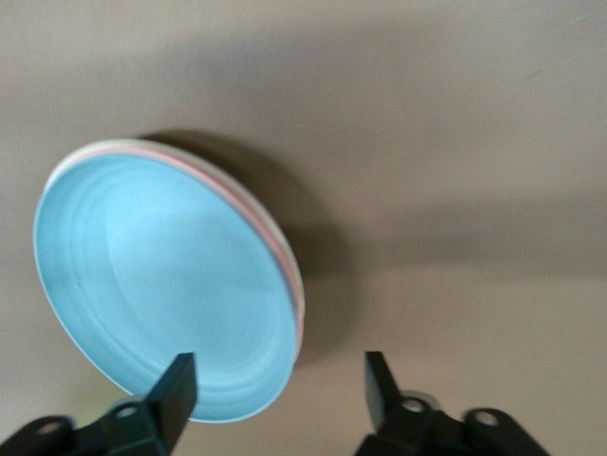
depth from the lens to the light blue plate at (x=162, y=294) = 26.5 centimeters
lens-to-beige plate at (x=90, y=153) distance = 20.3 centimeters
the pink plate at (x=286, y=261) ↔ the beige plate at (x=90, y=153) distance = 12.5 centimeters
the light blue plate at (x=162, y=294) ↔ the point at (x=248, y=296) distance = 7.0 centimeters
